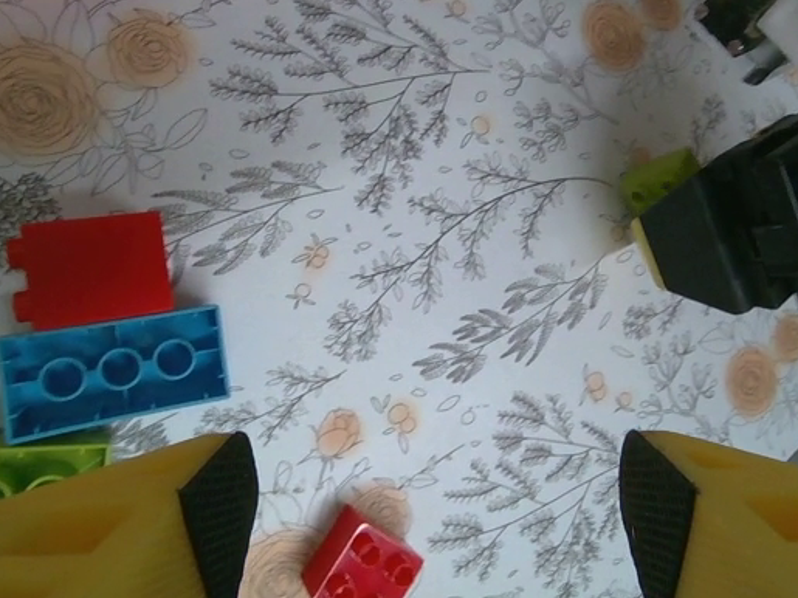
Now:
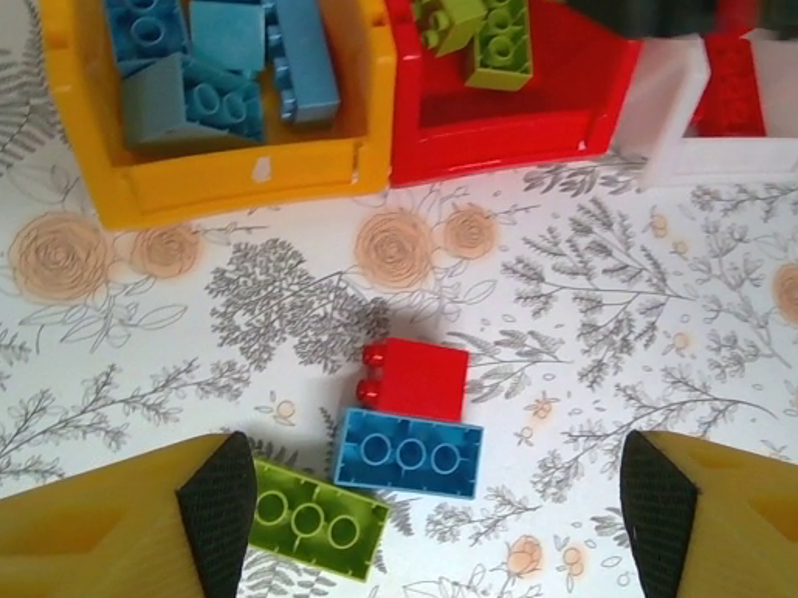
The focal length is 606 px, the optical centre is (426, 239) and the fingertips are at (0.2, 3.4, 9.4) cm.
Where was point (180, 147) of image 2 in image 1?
out of view
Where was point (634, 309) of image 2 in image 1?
[412, 99]
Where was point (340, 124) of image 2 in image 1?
out of view
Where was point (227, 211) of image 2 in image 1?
out of view
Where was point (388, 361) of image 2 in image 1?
[32, 258]
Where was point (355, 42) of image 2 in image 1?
out of view
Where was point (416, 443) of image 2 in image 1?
[125, 353]
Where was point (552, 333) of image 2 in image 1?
[306, 158]
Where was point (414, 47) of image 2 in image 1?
out of view
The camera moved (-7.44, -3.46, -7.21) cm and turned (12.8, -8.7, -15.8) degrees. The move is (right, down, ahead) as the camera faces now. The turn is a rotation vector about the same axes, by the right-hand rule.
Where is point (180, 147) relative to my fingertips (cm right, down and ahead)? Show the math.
Same point in image 1: out of view, so can't triangulate
Depth by eye ≈ 26.3 cm
Right of the camera = (x - centre x) * depth / focal length = (180 - 426) * 26.3 / 606 = -10.7 cm
Down from the camera = (y - centre y) * depth / focal length = (147 - 239) * 26.3 / 606 = -4.0 cm
From the fingertips = (right, down, depth) - fingertips = (-10.7, -4.0, 26.3) - (0.2, 3.4, 9.4) = (-10.9, -7.4, 16.9) cm
Between the fingers? no
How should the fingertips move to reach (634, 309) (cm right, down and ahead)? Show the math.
Same point in image 1: (412, 99)
Lens distortion: small
Without the rotation = (412, 99) rotated by (-12.8, 8.7, 15.8) degrees = (523, 249)
Shift in x = 523 - 634 = -111 px
Pixels from centre = 523 - 426 = 97 px
Depth = (focal length * move right - pixels from centre * move ahead) / shift = (606 * (-7.44) - 97 * (-7.21)) / (-111) = (-4508.64 - (-699.37)) / (-111) = -3809.27 / (-111) = 34.3 cm
Right of the camera = (x - centre x) * depth / focal length = (634 - 426) * 34.3 / 606 = 11.8 cm
Down from the camera = (y - centre y) * depth / focal length = (309 - 239) * 34.3 / 606 = 4.0 cm
From the fingertips = (right, down, depth) - fingertips = (11.8, 4.0, 34.3) - (0.2, 3.4, 9.4) = (11.6, 0.6, 24.9) cm
Between the fingers? no
